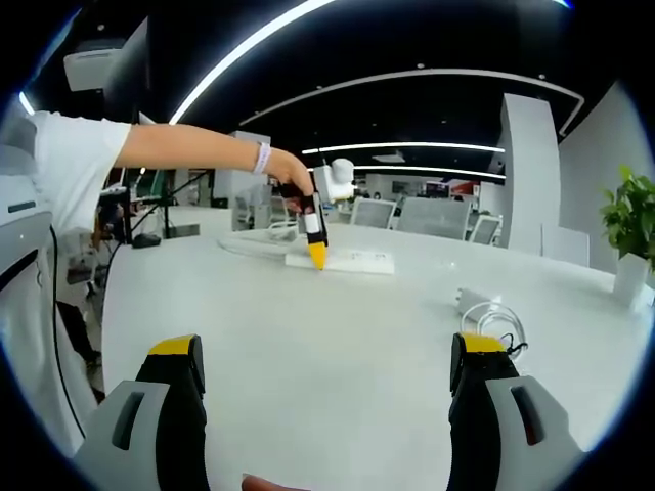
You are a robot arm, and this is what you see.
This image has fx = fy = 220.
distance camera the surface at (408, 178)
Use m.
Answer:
The camera is 5.012 meters from the surface at (408, 178).
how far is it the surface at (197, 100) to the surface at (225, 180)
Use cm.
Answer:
Approximately 216.4 centimeters.
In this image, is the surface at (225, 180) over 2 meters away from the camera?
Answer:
yes
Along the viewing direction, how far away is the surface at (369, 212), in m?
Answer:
It's 2.002 meters away.
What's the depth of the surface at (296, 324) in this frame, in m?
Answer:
It's 0.215 meters away.
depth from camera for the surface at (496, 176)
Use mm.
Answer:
Estimated at 3897 millimeters.
